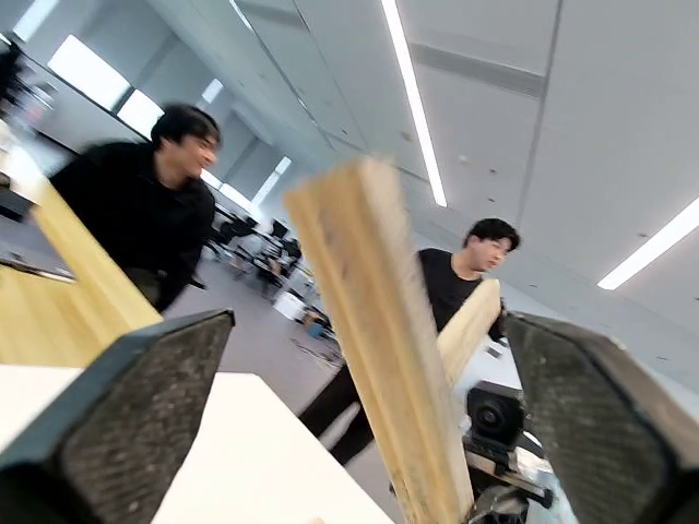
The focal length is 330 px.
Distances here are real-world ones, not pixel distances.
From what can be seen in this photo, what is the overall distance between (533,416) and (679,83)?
2076mm

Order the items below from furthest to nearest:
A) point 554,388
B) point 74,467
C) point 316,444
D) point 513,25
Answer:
point 513,25
point 316,444
point 554,388
point 74,467

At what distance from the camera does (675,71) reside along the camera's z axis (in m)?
1.355

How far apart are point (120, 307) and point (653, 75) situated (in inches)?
85.09

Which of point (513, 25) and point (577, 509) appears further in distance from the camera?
point (513, 25)

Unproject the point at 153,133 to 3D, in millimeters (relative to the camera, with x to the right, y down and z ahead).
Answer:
(-645, -484, 1034)

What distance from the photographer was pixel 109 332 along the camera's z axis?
57.6cm

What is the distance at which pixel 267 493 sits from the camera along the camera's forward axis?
451mm

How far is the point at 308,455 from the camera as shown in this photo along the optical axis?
60.5cm

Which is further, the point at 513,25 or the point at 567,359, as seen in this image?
the point at 513,25

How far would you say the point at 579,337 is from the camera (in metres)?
0.068

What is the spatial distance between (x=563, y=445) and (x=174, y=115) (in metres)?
1.249

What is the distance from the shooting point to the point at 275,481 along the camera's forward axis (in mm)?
483

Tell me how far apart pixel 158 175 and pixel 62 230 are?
1.107 feet

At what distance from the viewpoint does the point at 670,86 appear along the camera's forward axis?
1.426m

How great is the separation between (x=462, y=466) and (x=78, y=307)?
68.6 cm

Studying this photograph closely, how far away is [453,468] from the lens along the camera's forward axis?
15.4cm

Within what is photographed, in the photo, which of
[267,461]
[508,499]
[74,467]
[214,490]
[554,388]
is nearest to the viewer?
[74,467]

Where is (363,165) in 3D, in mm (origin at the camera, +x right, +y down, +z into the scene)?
(1, -35, 95)

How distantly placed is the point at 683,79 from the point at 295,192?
6.772 ft

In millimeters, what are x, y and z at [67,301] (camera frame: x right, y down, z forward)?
(-505, 22, 569)

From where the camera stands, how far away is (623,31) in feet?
4.452

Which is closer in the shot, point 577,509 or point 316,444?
point 577,509
